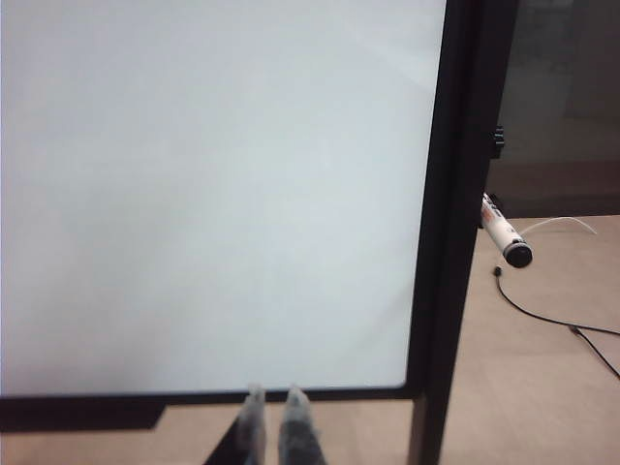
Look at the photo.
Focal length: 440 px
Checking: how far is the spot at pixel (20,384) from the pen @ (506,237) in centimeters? 41.6 cm.
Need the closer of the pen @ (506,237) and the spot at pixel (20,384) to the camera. The pen @ (506,237).
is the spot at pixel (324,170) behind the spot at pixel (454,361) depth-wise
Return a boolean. False
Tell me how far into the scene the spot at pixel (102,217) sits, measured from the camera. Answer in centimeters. 31.5 cm.
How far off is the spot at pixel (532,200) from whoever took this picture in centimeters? 224.0 cm.
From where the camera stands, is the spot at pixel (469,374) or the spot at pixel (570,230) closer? The spot at pixel (469,374).
